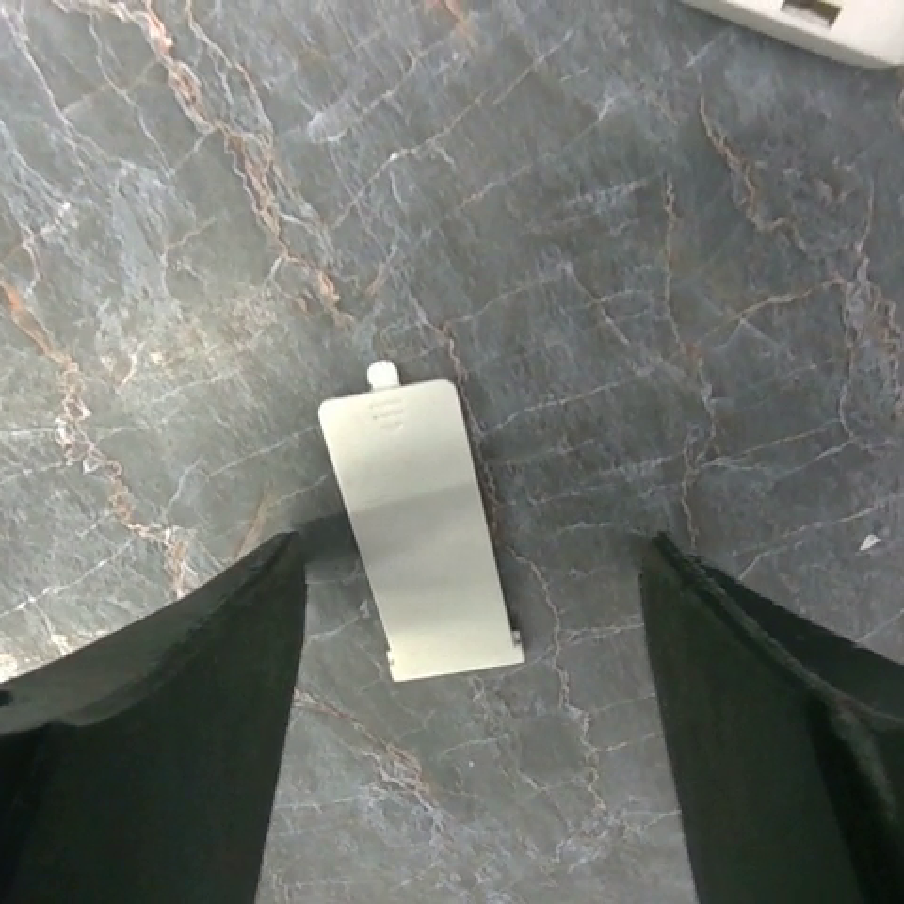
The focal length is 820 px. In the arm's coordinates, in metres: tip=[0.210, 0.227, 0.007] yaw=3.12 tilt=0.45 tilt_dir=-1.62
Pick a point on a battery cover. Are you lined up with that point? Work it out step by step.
Battery cover: pixel (420, 526)
Spot straight below the gripper: (473, 546)
Offset right in the image ≈ -0.009 m
Offset up in the image ≈ 0.005 m
Image right, in the arm's axes = (cos(yaw), sin(yaw)) = (cos(3.12), sin(3.12)) = (-1.000, 0.022)
Image up, in the arm's axes = (-sin(yaw), cos(yaw)) = (-0.022, -1.000)
Move = offset right * image right + offset up * image up = -0.009 * (-1.000, 0.022) + 0.005 * (-0.022, -1.000) = (0.009, -0.005) m
Target = tip + move = (0.210, 0.227) + (0.009, -0.005) = (0.219, 0.222) m
Distance to move = sqrt(0.009^2 + (-0.005)^2) = 0.010 m
Lined up (within 0.02 m)? 0.010 < 0.02, so yes
